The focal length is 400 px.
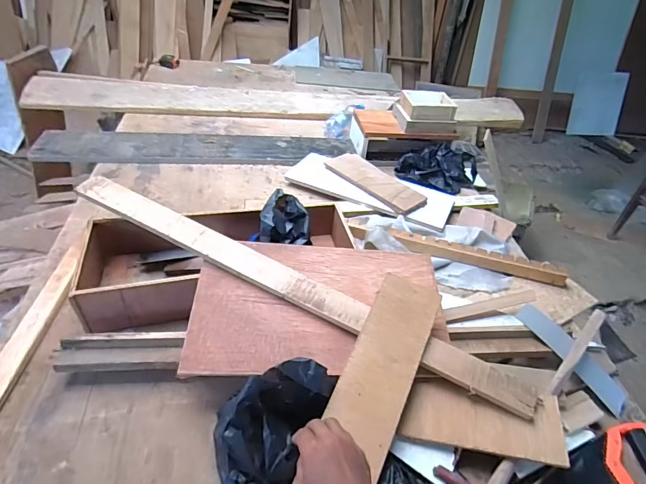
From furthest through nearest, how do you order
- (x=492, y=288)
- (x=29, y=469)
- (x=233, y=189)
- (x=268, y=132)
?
(x=268, y=132) → (x=233, y=189) → (x=492, y=288) → (x=29, y=469)

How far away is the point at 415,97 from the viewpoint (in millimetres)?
1367

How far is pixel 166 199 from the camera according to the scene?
1.18 metres

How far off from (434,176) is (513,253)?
394 millimetres

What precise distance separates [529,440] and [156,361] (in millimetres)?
655

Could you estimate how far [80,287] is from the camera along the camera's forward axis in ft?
2.54

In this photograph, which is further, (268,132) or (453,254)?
(268,132)

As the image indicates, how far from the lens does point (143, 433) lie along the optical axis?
0.69 metres

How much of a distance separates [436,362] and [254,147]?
99.7 centimetres

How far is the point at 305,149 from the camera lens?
4.699ft

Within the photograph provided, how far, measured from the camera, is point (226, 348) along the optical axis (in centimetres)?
70.8

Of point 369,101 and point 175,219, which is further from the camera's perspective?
point 369,101

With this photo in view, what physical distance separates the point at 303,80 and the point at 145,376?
5.375 feet

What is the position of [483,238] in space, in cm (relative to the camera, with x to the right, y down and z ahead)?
(43.2, -0.9, 104.2)

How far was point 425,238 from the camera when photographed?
41.28 inches

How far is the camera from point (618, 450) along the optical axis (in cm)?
67.9

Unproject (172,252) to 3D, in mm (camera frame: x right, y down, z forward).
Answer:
(-340, 24, 954)

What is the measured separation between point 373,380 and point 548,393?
323 mm

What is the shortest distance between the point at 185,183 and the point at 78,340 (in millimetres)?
619

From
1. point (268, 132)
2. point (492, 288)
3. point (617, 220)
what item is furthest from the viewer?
point (617, 220)

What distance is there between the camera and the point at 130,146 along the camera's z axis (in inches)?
53.75

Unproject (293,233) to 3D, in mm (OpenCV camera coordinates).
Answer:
(-64, -20, 911)
